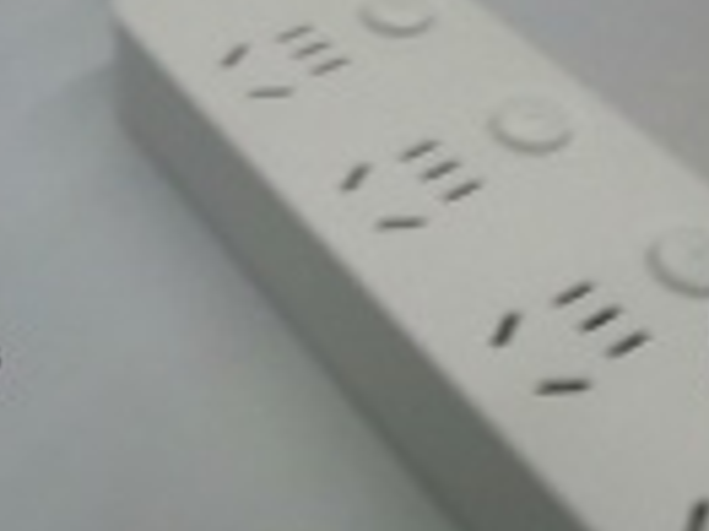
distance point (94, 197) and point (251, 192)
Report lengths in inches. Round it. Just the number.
2
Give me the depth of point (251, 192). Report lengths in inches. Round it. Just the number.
9
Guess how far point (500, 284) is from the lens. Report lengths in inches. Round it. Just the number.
8
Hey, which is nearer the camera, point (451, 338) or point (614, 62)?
point (451, 338)
